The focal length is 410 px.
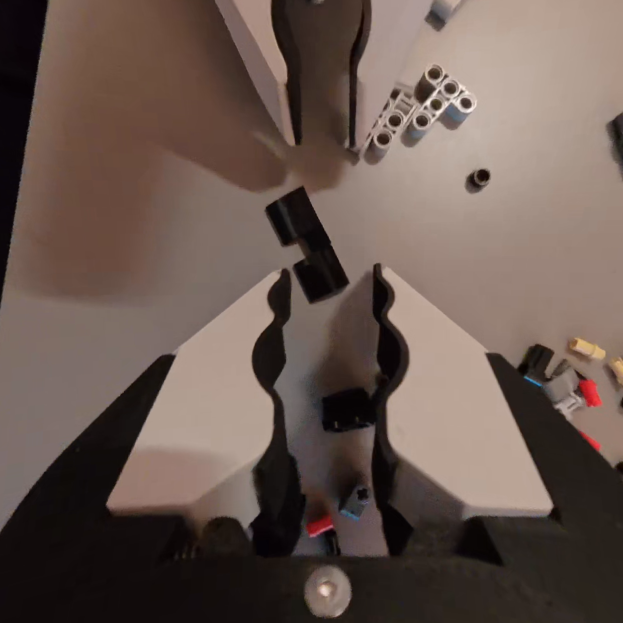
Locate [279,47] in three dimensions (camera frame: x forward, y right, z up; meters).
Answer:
(0.110, -0.008, 0.072)

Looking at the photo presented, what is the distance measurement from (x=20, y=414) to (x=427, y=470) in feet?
0.520

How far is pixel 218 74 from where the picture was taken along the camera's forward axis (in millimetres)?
155

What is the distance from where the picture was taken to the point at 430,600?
0.158ft

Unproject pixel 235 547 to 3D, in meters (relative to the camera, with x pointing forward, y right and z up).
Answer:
(0.057, -0.010, -0.033)

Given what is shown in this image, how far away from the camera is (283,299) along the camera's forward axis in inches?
4.87

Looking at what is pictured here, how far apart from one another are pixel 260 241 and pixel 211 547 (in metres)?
0.116

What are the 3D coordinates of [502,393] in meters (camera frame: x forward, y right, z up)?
(0.081, 0.039, -0.017)

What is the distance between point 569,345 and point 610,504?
0.112 metres

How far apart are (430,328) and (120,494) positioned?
7.3 cm

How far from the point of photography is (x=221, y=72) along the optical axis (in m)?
0.155

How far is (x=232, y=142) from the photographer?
15.6cm

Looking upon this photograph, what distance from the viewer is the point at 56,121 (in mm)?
156

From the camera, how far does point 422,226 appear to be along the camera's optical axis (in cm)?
15.6

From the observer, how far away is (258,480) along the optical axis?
0.070 m

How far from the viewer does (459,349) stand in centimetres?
9.3
